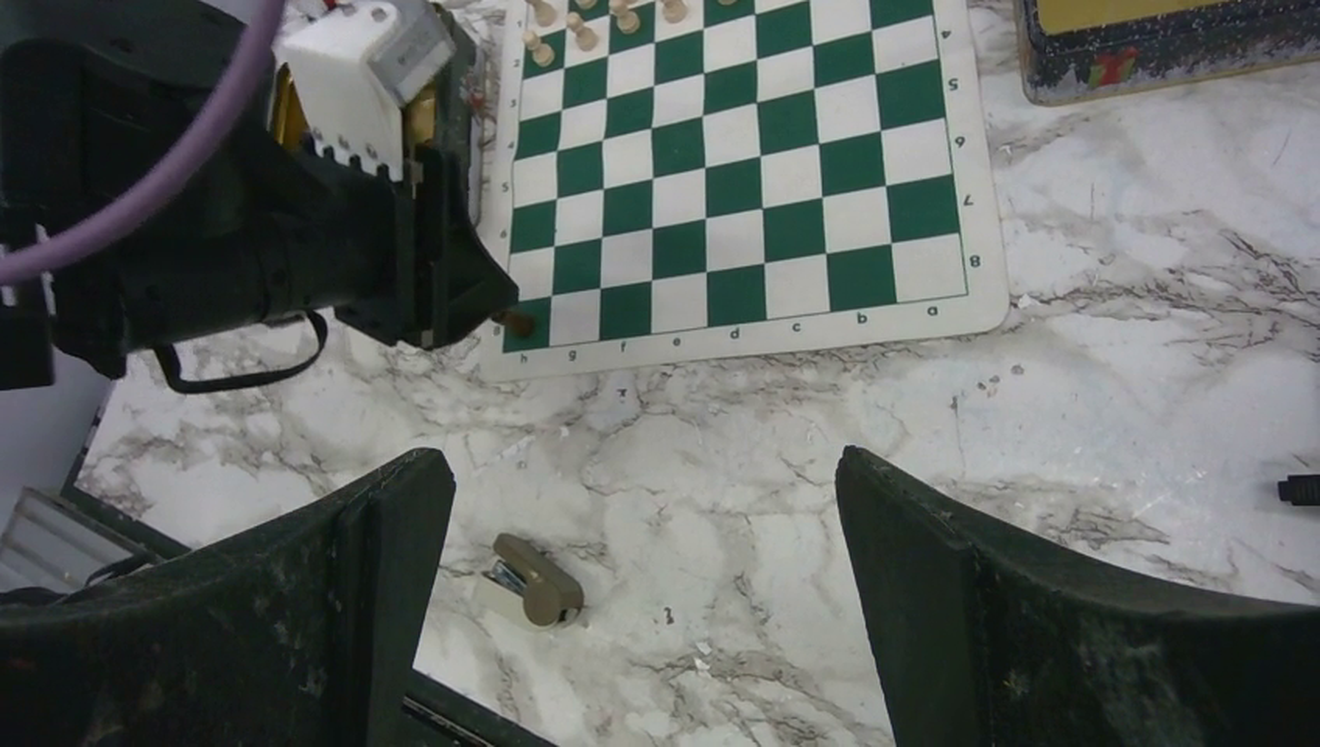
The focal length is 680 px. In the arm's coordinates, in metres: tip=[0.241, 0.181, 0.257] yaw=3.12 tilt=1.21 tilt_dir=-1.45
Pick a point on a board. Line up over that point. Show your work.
Board: pixel (744, 209)
Spot straight below the gripper: (820, 540)
Gap right in the image ≈ -0.029 m
Gap up in the image ≈ 0.203 m
Image right, in the arm's axes = (cos(yaw), sin(yaw)) = (cos(3.12), sin(3.12)) = (-1.000, 0.022)
Image up, in the arm's axes = (-sin(yaw), cos(yaw)) = (-0.022, -1.000)
Move = gap right × image right + gap up × image up = -0.029 × (-1.000, 0.022) + 0.203 × (-0.022, -1.000) = (0.025, -0.204) m
Goal = tip + move = (0.241, 0.181) + (0.025, -0.204) = (0.266, -0.023) m
Distance to move = √(0.025² + (-0.204)²) = 0.206 m
Lined up before moving (within 0.02 m)? 0.206 ≥ 0.02, so no
